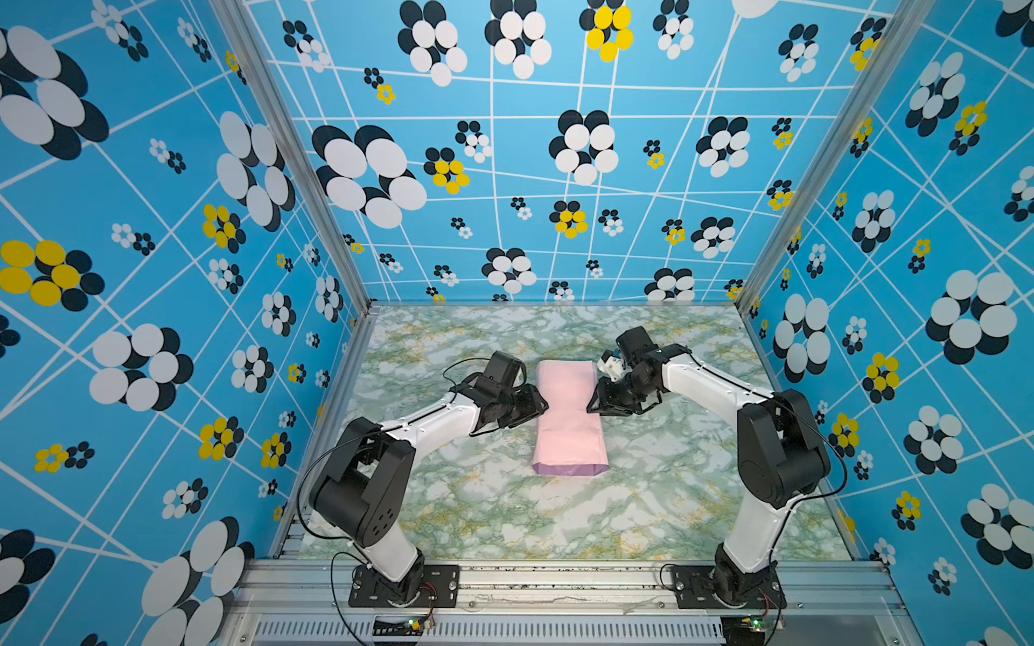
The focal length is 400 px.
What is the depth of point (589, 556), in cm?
78.9
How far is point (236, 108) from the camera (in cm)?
74.1
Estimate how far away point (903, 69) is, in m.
0.738
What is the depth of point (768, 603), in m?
0.726
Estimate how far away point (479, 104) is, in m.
0.839
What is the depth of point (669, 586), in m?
0.765
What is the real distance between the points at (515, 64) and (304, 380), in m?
0.850
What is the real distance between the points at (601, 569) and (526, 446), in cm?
29.5
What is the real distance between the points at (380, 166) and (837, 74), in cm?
97.9
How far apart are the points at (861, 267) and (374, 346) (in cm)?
118.8
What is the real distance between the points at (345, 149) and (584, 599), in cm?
107.1
